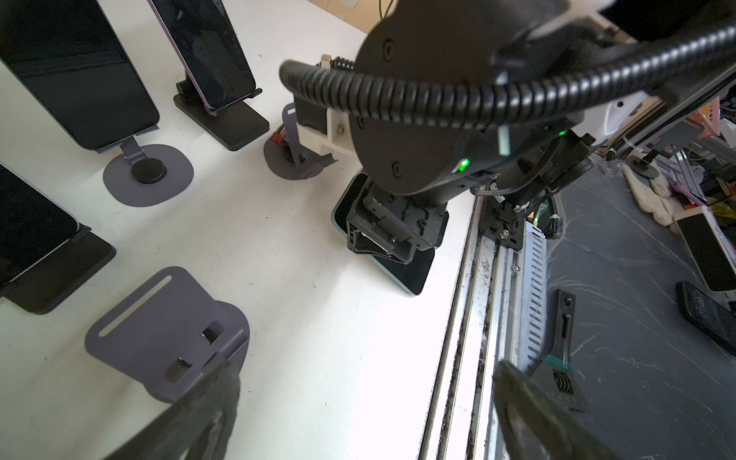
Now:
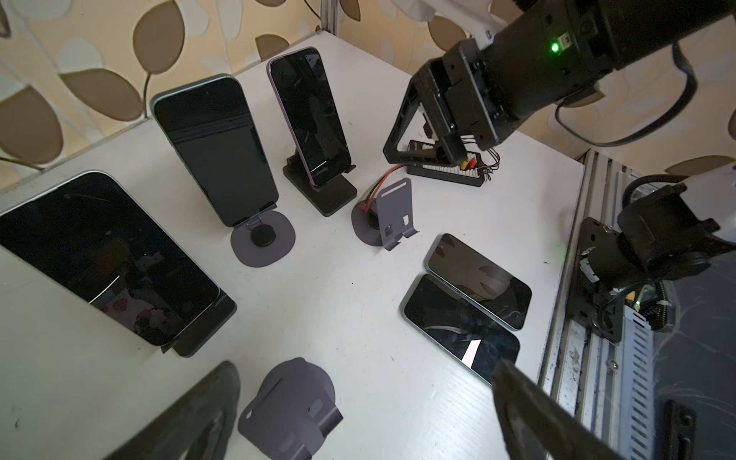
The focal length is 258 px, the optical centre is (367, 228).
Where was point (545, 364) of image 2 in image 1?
[461, 275]
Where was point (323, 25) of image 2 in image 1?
out of view
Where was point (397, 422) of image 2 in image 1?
[321, 344]
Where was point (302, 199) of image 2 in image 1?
[201, 132]
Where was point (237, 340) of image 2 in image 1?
[117, 288]
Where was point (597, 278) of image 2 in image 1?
[503, 198]
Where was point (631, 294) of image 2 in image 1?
[531, 214]
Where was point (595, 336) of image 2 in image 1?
[502, 247]
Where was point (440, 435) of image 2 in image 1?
[365, 349]
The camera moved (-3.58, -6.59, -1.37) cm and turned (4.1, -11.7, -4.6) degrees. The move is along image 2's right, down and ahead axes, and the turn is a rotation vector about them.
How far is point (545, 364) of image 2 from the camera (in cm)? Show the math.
Same point in image 1: (461, 275)
Lens distortion: small, but non-square pixels can throw off triangulation
Estimated depth ≈ 32.8 cm
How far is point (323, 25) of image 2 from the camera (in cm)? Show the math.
Same point in image 1: out of view, so can't triangulate
Estimated depth ≈ 71.1 cm
